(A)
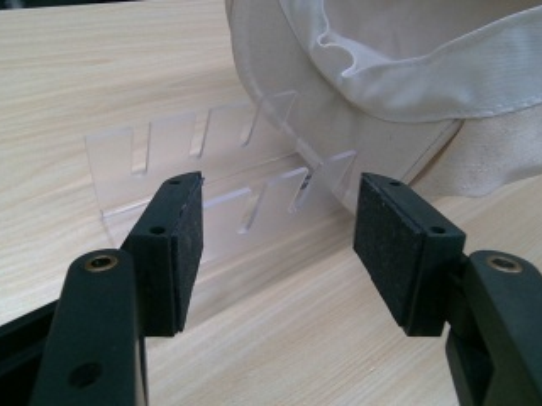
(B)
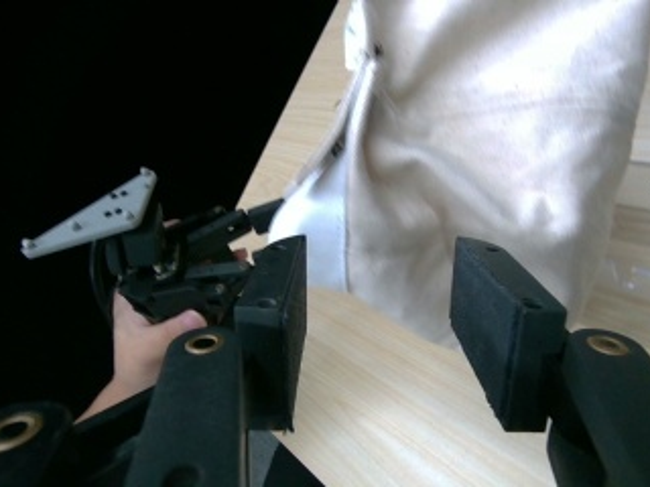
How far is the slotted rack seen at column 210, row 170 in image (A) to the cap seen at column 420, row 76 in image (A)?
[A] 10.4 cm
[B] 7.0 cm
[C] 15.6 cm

C

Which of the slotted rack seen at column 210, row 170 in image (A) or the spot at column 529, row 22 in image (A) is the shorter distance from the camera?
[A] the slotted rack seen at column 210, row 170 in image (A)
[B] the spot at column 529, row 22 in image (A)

B

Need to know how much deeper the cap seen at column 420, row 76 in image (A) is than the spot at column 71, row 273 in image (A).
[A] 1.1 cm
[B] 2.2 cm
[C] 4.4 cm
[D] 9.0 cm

D

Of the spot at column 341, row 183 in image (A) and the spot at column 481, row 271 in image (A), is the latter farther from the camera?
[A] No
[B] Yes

A

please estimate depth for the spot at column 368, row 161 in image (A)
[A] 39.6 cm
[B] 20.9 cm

B

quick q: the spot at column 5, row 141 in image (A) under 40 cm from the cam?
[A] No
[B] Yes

B

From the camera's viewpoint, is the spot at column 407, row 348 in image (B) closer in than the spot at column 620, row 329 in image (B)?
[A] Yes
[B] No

B

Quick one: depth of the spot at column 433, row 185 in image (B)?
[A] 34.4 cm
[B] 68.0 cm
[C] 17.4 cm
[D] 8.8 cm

C

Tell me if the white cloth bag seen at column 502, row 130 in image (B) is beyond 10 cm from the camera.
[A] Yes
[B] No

A

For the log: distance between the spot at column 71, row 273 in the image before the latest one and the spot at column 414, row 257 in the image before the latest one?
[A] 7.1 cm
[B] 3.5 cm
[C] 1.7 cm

A

